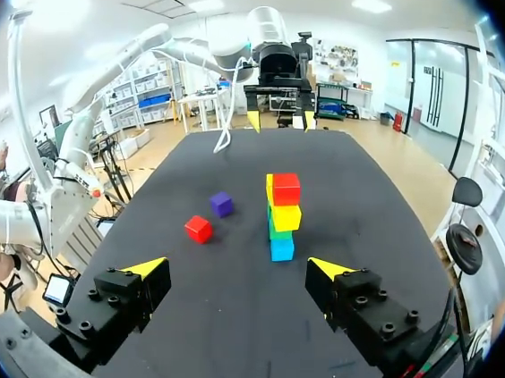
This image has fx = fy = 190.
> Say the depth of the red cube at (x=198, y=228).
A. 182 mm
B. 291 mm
B
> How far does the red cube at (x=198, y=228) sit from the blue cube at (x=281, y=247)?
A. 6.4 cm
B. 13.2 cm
B
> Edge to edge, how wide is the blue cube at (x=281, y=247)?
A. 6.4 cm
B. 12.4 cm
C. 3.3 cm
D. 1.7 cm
C
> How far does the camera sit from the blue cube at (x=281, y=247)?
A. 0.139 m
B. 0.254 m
B
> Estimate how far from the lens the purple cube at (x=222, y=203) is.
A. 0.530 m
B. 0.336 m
B
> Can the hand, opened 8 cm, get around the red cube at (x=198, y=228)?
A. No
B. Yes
B
